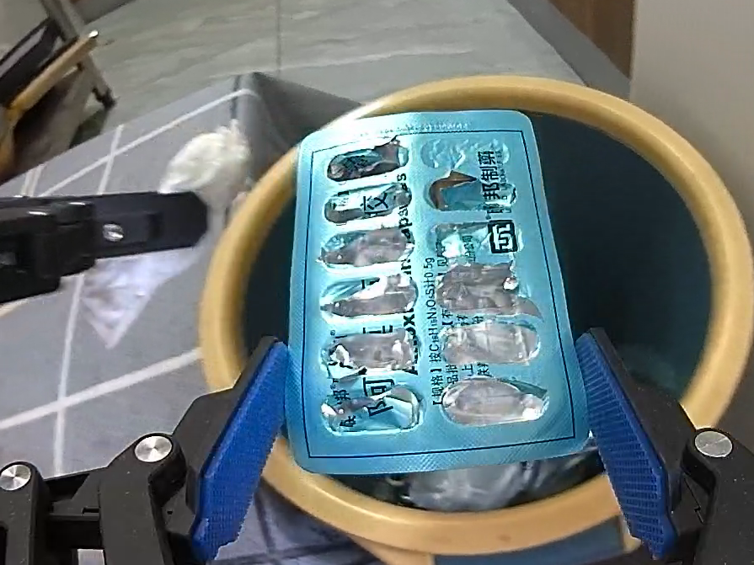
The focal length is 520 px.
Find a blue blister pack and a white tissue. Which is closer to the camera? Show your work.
Blue blister pack: at (432, 350), depth ≈ 11.1 cm
White tissue: at (212, 164), depth ≈ 16.4 cm
Depths: 11.1 < 16.4
Answer: blue blister pack
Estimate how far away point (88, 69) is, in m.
0.882
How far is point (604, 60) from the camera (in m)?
0.590
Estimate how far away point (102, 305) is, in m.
0.291
